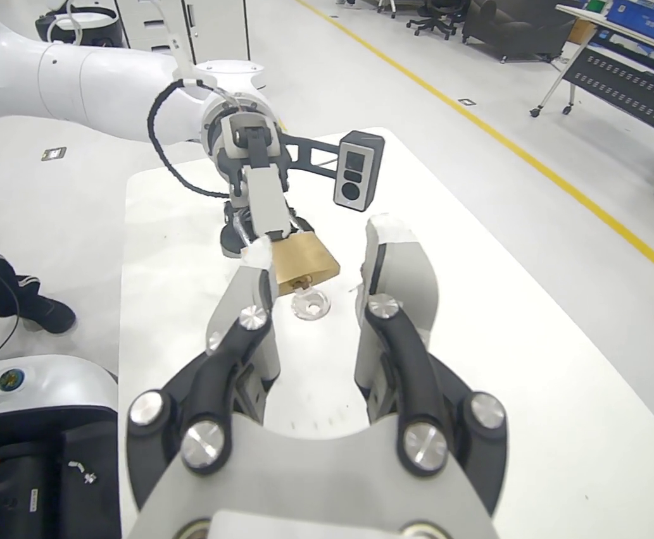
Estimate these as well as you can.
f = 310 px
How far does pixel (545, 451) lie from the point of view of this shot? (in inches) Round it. Roughly 13 inches.
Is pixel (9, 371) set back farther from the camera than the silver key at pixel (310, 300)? Yes
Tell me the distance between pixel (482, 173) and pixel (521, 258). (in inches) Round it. About 28 inches apart.
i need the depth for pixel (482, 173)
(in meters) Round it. Somewhere near 1.95 meters.
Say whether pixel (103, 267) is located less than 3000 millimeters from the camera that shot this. Yes
